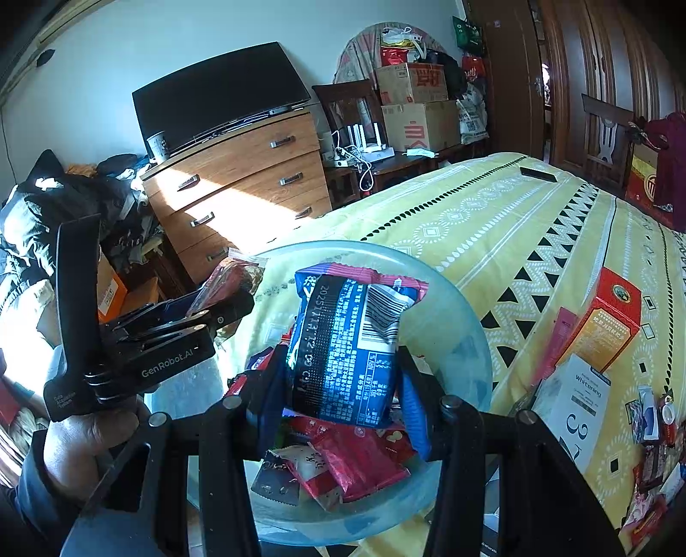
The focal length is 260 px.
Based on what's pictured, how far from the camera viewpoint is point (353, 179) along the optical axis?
1338mm

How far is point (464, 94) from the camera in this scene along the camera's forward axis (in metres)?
1.43

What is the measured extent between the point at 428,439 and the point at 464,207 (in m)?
0.66

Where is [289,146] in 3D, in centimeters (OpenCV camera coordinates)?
(-22.3, -58.1, 97.9)

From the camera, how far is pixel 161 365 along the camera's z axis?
0.11 metres

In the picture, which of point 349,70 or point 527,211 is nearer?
point 527,211

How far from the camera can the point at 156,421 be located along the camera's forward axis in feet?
0.20

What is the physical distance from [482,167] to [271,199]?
2.835 feet

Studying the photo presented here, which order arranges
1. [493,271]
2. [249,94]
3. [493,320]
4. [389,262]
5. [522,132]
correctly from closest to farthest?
1. [389,262]
2. [493,320]
3. [493,271]
4. [249,94]
5. [522,132]

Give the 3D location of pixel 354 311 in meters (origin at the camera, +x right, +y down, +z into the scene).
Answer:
(0.005, 0.010, 0.105)

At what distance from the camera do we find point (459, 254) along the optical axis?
0.47m

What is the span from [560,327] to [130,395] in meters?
0.50

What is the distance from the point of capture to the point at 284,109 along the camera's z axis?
0.92 metres

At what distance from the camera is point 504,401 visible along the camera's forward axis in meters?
0.26

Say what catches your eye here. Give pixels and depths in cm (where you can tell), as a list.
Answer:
- white box (575, 399)
- orange-red box (600, 326)
- red packet (232, 274): 19.8 cm
- blue snack bag (343, 343): 10.1 cm
- dark remote (538, 174): 73.3 cm
- bed (493, 223): 53.2 cm

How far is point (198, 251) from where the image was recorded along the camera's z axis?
986mm

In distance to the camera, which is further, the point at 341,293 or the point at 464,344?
the point at 464,344

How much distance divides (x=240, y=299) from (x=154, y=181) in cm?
92.8
